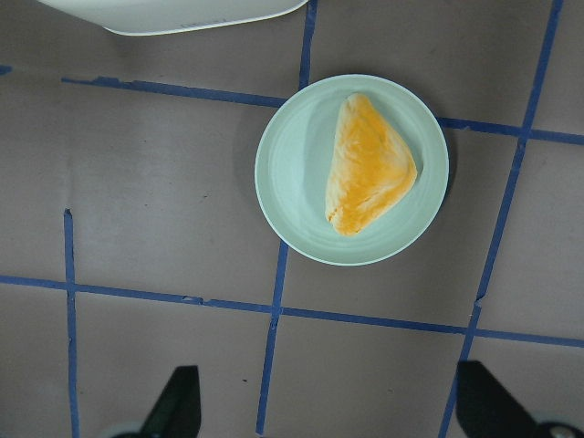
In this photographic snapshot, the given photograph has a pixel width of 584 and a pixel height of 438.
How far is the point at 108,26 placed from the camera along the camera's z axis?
0.37 m

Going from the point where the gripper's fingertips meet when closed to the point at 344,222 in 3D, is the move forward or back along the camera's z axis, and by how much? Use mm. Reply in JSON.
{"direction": "forward", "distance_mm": 278}

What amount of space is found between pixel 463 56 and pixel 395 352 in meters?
0.35

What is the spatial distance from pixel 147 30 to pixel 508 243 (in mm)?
441

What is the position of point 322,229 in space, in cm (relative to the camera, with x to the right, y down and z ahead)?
(2.8, 1.5, 46.8)

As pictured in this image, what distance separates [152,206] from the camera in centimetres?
47.1

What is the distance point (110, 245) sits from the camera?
1.588 ft

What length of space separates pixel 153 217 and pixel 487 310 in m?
0.41

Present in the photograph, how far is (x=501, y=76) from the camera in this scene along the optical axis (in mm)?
428

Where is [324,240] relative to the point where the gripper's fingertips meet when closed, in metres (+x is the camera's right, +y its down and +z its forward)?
(0.019, -0.033, 0.310)

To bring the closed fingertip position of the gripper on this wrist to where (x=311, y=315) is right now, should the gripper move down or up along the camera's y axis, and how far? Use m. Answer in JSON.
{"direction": "down", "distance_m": 0.059}

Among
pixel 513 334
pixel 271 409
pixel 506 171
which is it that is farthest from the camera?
pixel 271 409

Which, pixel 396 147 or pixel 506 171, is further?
pixel 506 171

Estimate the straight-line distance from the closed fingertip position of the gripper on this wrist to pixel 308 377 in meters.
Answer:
0.40

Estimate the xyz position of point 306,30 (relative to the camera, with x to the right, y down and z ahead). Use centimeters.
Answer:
(0.9, -18.4, 41.8)

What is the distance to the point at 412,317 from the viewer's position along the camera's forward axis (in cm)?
50.6

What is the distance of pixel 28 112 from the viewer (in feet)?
1.46

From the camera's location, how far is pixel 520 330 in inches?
20.07

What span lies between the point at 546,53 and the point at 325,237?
29.2cm

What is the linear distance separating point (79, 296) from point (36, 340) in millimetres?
89

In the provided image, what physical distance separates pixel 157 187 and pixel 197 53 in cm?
14.9

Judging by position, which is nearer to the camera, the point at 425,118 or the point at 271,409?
the point at 425,118

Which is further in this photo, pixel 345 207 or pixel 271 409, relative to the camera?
pixel 271 409

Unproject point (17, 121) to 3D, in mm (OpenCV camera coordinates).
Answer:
(-297, -101, 446)

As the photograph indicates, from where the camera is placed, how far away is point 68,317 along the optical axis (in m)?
0.51

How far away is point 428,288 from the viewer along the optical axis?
19.49 inches

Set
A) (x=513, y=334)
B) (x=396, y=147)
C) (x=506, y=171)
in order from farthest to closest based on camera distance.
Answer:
1. (x=513, y=334)
2. (x=506, y=171)
3. (x=396, y=147)
